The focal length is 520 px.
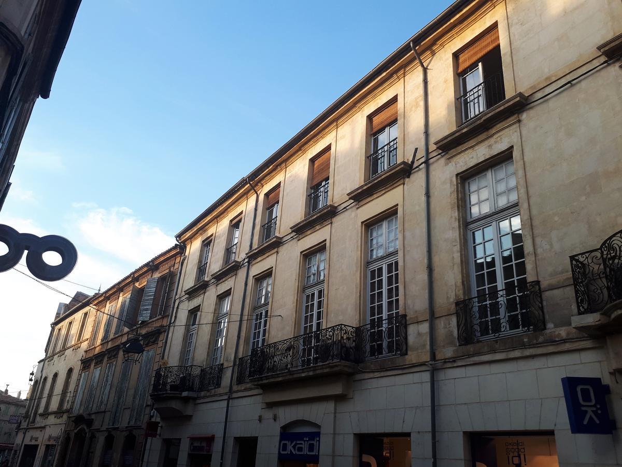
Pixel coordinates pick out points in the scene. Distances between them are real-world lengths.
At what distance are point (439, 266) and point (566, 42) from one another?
4284mm

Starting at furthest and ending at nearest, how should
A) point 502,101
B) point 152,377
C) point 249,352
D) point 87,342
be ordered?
point 87,342, point 152,377, point 249,352, point 502,101

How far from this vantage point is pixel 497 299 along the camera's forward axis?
812 centimetres

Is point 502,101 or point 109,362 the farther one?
point 109,362

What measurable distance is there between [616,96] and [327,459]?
792 cm

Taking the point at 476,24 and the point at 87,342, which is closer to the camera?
the point at 476,24

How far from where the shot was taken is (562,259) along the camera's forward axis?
290 inches

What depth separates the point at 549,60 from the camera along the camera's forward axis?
876 centimetres

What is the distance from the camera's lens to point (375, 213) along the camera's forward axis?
11.3 m

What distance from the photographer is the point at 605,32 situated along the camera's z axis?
26.3 feet

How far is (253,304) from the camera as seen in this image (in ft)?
49.8

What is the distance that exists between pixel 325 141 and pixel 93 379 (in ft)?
59.0

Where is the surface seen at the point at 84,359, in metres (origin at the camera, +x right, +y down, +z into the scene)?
(-11.96, 6.65, 27.27)

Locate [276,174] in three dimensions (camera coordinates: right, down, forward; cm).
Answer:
(-110, -187, 1647)

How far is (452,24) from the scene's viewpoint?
1096 centimetres

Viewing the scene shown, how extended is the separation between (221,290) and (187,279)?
11.5 feet

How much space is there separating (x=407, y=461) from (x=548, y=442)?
2.56 m

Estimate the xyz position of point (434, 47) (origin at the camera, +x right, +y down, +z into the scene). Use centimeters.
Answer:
(273, -411, 1148)

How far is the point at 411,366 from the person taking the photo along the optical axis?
352 inches

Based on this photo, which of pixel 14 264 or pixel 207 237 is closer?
pixel 14 264

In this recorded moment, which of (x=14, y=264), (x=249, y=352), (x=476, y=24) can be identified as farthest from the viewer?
(x=249, y=352)

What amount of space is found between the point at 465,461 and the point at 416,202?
4774mm

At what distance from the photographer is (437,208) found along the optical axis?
9.72 meters
